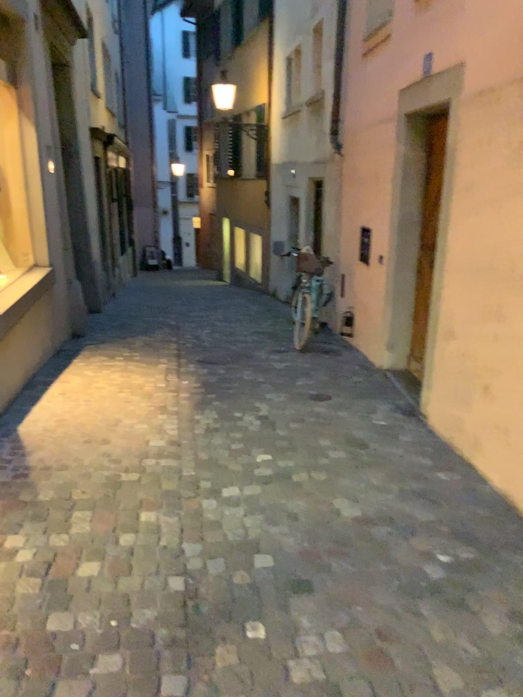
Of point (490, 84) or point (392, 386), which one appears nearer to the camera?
point (490, 84)

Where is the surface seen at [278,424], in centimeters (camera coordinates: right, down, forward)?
(12, 58, 398)

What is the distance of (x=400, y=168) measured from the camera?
464cm

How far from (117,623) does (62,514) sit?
831 mm

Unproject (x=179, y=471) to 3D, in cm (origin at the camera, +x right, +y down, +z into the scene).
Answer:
(-45, 73, 322)

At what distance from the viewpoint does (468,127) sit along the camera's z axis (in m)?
3.20

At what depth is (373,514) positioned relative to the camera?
8.84 ft

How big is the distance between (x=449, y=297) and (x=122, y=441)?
2.27 metres

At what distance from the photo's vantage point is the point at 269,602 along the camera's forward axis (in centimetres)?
210

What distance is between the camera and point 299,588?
2.17 m

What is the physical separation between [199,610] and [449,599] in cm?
91

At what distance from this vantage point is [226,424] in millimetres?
3979

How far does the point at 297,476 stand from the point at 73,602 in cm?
140

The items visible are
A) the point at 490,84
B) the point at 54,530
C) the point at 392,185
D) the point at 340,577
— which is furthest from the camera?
the point at 392,185

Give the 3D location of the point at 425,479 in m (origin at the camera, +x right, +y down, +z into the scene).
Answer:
(0.88, 0.74, 3.05)

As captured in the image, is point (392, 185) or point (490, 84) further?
point (392, 185)

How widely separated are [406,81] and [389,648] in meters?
3.99

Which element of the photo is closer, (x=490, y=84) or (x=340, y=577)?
(x=340, y=577)

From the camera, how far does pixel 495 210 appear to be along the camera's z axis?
2.98 m

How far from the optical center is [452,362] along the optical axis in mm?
3604

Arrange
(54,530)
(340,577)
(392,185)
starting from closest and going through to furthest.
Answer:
(340,577), (54,530), (392,185)

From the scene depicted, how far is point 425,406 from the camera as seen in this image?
13.5 ft

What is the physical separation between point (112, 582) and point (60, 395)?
2556 millimetres
